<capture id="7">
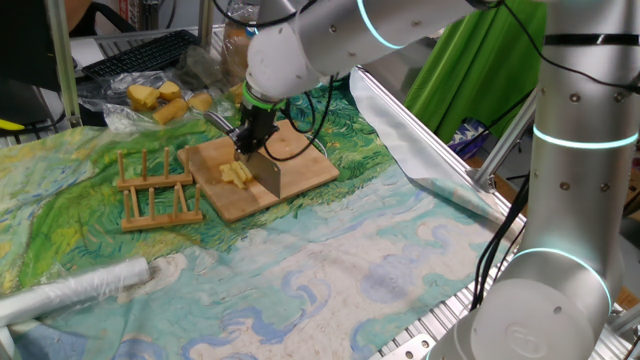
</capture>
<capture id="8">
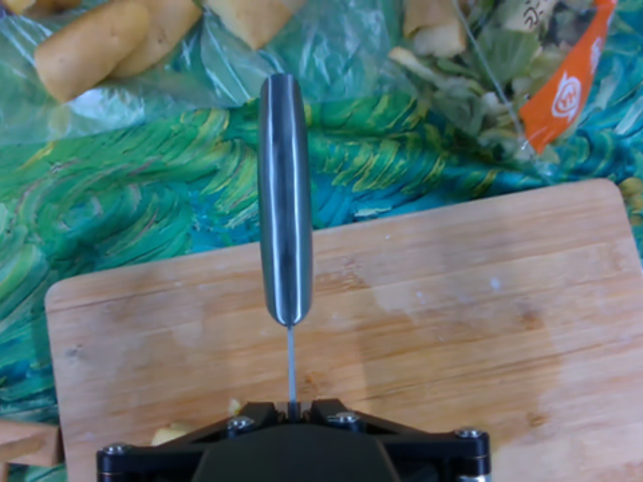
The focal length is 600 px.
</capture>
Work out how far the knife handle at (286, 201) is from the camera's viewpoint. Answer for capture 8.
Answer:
Maybe 0.168 metres.
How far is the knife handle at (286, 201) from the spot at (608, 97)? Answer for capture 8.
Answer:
About 0.276 metres, straight-line.
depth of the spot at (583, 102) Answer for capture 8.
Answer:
0.335 metres.
